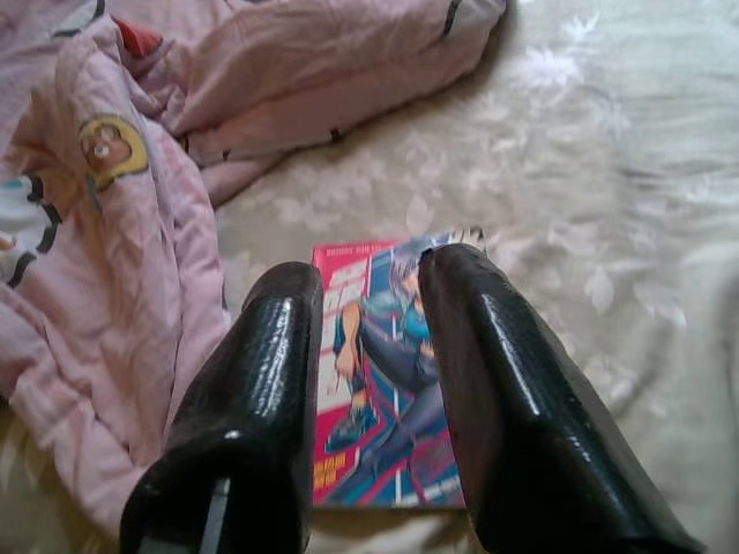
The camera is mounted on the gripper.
**Let me know the depth of the spot at [125, 173]. Answer in cm. Round it.**
About 35 cm.

**distance from camera to the spot at [342, 69], in cm? Round it.**
About 45 cm from the camera.

**I need to know if the glossy flat comic book is closer than 17 cm to the camera. Write "missing" for anything that's not in the picture.**
no

